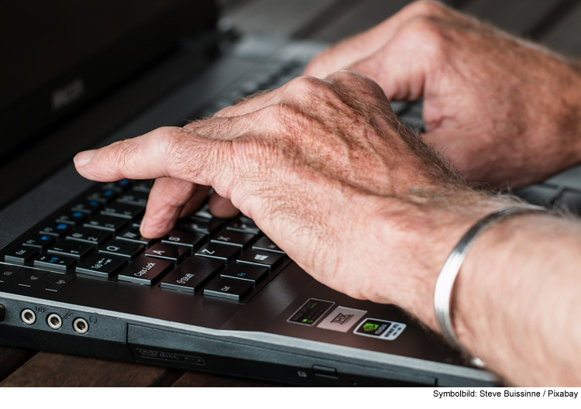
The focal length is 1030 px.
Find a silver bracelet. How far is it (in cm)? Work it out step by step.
Pixel: (457, 263)
Edges: (437, 321), (505, 207)
Apparent span = sqrt((505 - 437)**2 + (321 - 207)**2) = 133 px
Actual span ~ 6.0 cm
Distance = focal length * actual span / apparent span = 1030 * 6.0 / 133 = 46.5 cm
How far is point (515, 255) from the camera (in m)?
0.45
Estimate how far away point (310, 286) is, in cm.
53.1
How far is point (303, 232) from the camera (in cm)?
51.9
